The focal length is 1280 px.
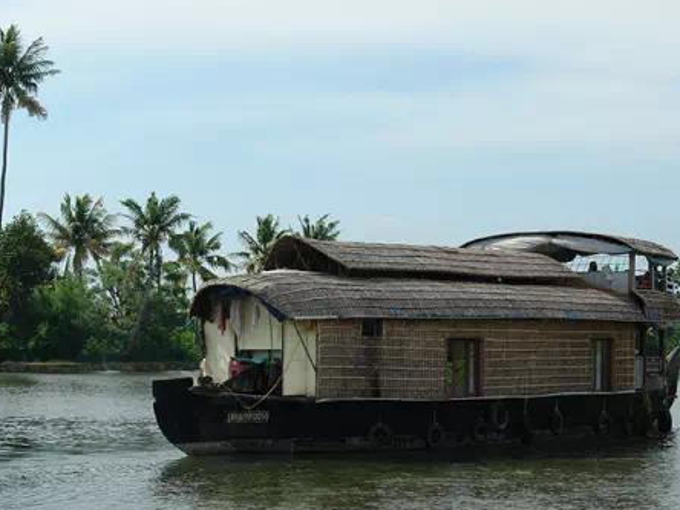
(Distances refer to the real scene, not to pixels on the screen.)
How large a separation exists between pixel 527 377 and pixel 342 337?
4.79m

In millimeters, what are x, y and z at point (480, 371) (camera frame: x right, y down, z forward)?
(2677, 2224, 24389)

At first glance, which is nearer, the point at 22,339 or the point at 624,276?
the point at 624,276

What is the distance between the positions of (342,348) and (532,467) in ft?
13.3

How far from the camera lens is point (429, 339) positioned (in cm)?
2325

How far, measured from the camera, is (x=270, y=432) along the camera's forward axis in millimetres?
22400

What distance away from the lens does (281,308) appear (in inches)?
862

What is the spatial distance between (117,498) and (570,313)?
10.7 metres

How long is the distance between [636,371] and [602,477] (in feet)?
23.9

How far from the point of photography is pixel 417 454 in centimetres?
2361

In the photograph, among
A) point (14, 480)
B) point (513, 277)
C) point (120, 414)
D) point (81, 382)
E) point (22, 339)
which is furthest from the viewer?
point (22, 339)

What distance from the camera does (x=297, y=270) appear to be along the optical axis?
2468 centimetres

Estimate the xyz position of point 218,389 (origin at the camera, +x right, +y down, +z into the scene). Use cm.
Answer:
(-216, 239, 2275)

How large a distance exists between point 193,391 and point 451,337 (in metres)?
4.88

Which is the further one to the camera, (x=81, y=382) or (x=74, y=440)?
(x=81, y=382)

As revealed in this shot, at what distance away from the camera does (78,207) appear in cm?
7080

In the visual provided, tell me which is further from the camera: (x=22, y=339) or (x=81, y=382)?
(x=22, y=339)

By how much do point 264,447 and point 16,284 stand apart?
44483 millimetres

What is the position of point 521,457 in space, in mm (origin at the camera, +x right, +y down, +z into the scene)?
(3458, 3852, 24256)

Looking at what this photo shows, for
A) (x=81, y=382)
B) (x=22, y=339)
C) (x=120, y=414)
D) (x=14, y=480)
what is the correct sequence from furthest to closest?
(x=22, y=339), (x=81, y=382), (x=120, y=414), (x=14, y=480)

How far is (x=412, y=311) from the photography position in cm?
2279

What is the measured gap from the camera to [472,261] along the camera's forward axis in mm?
26055

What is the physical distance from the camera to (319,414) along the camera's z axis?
2244cm
